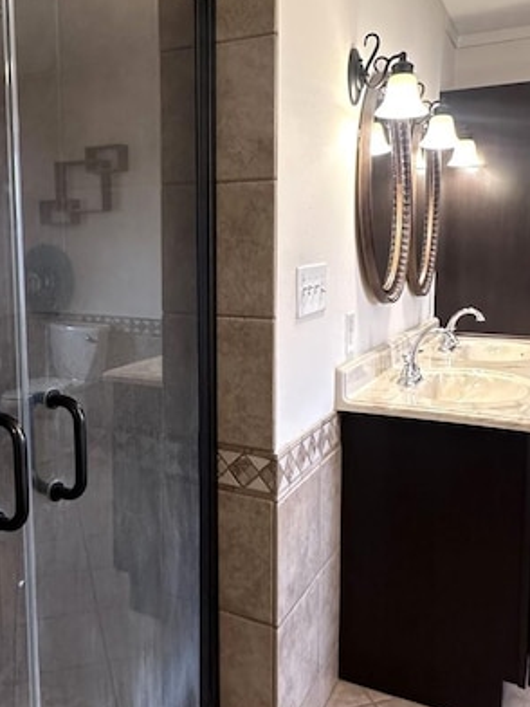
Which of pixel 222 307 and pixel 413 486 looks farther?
pixel 413 486

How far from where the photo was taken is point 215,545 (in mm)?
1605

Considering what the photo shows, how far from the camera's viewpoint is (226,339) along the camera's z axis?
1524mm

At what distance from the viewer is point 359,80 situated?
1.92 metres

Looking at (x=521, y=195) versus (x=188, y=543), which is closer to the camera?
(x=188, y=543)

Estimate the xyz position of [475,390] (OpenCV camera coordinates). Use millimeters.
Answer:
(716, 117, 2372)

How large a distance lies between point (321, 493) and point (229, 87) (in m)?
1.06

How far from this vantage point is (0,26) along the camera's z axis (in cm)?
124

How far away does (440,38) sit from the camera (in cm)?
311

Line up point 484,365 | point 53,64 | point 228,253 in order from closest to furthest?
point 53,64 → point 228,253 → point 484,365

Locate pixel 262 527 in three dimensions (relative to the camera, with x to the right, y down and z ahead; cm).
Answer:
(-1, 39, 155)

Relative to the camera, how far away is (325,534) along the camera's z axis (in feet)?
6.12

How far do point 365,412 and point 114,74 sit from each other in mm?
1108

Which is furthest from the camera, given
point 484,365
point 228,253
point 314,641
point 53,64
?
point 484,365

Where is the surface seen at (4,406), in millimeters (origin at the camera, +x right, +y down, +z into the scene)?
(-514, 100, 1263)

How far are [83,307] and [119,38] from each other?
0.57m

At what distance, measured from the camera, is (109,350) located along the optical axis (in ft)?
4.66

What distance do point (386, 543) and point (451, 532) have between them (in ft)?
0.61

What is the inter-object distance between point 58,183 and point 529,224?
235 cm

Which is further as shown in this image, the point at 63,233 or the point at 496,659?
the point at 496,659

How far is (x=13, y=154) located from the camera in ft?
4.00

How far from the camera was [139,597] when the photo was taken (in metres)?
1.51

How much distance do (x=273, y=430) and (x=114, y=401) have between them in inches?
14.2
